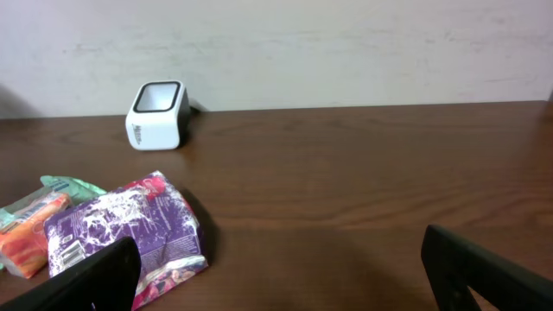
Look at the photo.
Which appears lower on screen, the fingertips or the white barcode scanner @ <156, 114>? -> the fingertips
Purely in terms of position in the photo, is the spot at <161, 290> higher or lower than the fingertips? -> lower
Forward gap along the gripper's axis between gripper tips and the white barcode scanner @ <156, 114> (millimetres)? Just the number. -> 359
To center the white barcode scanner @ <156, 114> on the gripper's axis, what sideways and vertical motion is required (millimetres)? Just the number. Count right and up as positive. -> (-189, -56)
